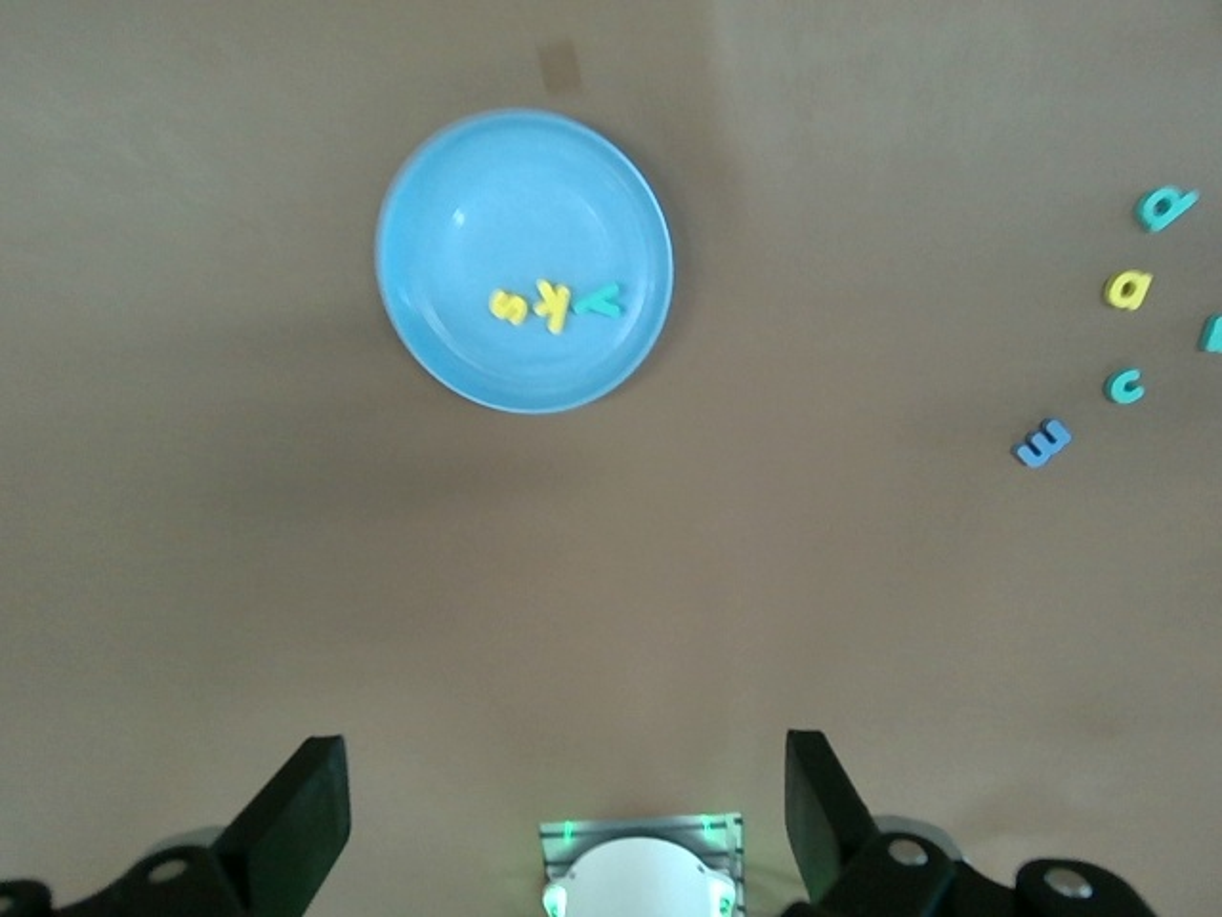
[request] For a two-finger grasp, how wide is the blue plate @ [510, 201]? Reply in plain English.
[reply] The blue plate @ [510, 201] has a width of 7.8 in.
